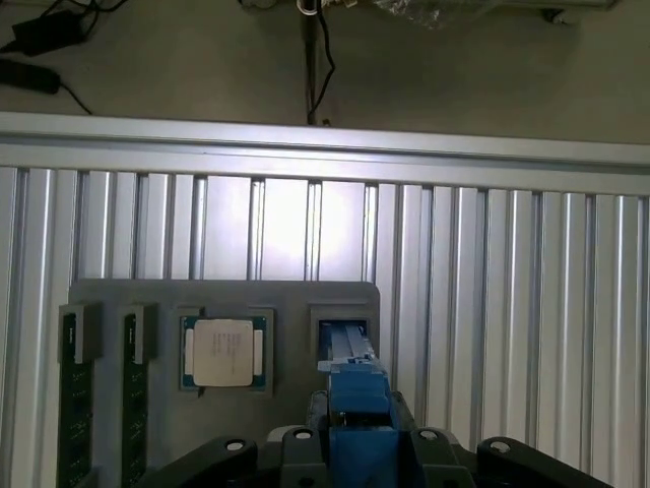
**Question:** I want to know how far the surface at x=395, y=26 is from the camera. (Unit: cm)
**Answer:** The camera is 114.5 cm from the surface at x=395, y=26.

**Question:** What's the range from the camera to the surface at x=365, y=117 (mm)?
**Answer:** I'd estimate 1126 mm.

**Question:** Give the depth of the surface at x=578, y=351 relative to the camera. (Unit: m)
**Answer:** The camera is 0.288 m from the surface at x=578, y=351.

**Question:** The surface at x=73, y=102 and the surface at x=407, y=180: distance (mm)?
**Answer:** Around 1151 mm, point to point.

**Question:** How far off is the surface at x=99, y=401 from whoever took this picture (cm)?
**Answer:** 25.7 cm, roughly.

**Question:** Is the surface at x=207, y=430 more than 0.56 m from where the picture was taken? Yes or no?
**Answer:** no

